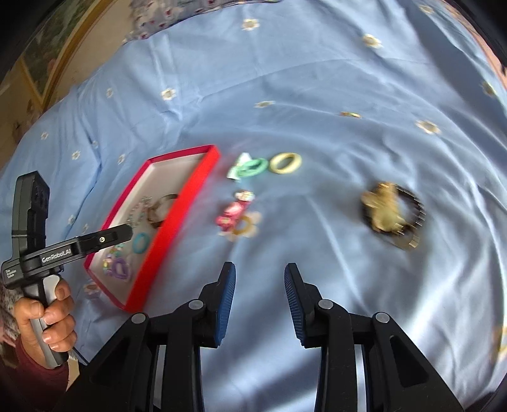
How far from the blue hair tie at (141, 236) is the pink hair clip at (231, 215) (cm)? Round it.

Estimated: 17 centimetres.

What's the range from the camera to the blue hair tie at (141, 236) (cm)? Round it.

I'd estimate 28 centimetres.

